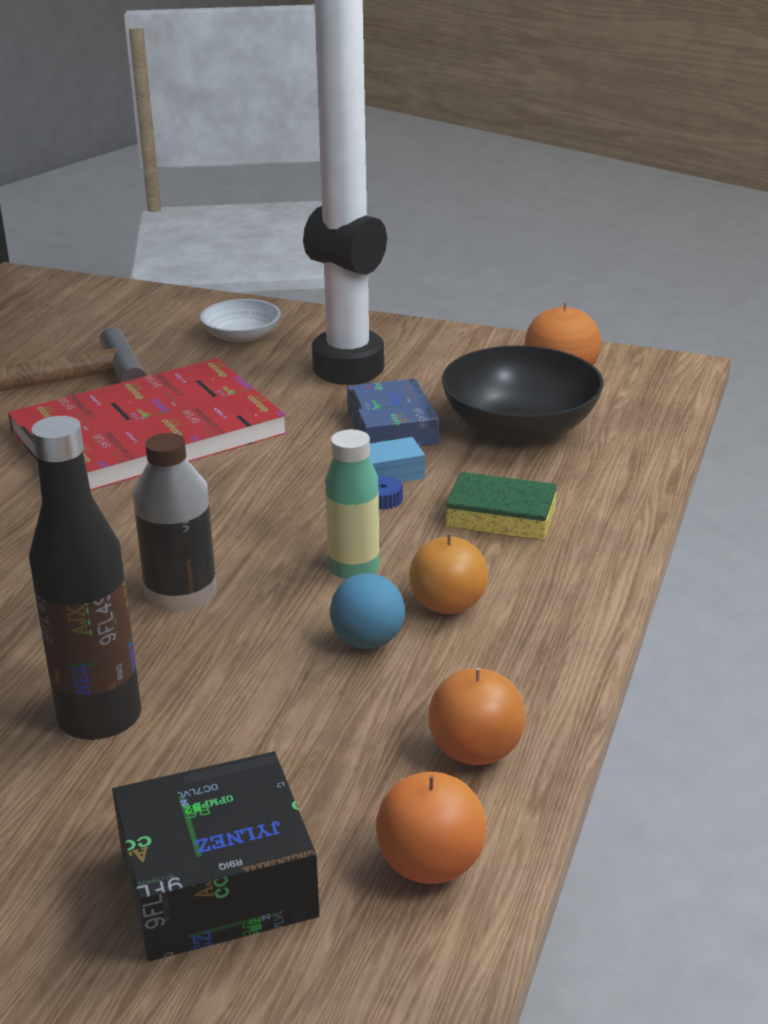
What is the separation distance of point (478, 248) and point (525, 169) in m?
0.735

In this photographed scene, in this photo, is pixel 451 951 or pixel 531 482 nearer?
pixel 451 951

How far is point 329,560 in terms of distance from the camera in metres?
1.142

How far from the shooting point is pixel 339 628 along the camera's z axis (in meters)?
1.033

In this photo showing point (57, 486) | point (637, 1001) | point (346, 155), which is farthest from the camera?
point (637, 1001)

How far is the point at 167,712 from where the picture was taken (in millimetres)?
994

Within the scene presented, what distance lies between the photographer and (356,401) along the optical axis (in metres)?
1.347

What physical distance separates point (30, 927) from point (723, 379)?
92.3 centimetres

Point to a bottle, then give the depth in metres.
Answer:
[173,528], 1.060 metres

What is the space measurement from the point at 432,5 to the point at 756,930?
3.806m

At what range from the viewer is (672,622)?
238.6cm

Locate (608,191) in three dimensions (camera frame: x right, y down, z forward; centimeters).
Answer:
(69.9, -99.8, 432.5)

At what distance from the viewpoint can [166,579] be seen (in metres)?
1.084

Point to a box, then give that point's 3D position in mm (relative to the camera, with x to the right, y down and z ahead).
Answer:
(393, 411), at (9, -96, 1328)

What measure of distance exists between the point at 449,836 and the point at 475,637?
0.879 feet

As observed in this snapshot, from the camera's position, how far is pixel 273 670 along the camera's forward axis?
1.034 meters

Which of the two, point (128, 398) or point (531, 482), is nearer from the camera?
point (531, 482)

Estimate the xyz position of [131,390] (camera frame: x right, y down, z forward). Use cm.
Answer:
(-25.3, -12.2, 139.1)

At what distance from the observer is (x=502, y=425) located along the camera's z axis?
128.1 centimetres
